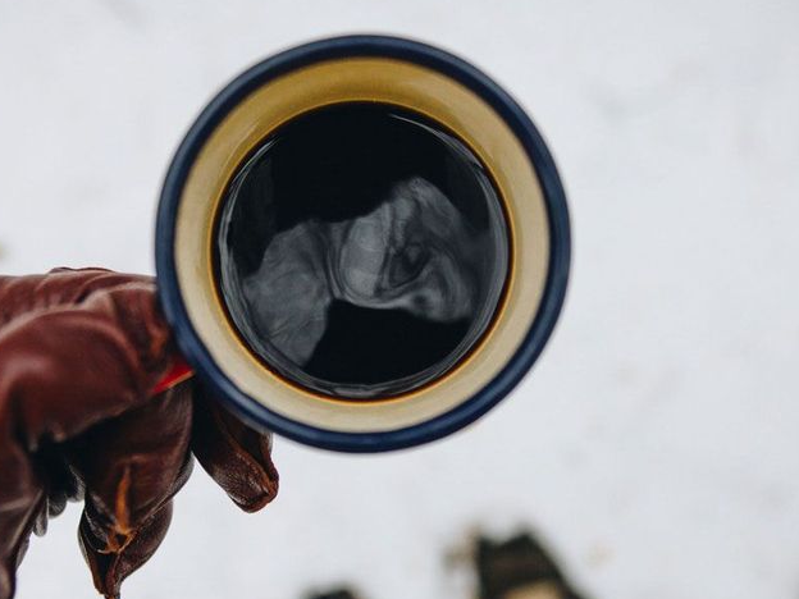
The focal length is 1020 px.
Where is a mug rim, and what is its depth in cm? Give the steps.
Location: (538, 169)
Edge pixels: (351, 451), (375, 36)
Apparent span = √((375 − 351)² + (451 − 36)²) = 416 px
Physical span ≈ 9.1 cm
Depth = focal length × physical span / apparent span = 1020 × 9.1 / 416 = 22.3 cm
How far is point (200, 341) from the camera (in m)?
0.22
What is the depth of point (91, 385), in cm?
24.3
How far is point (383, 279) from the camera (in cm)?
25.4
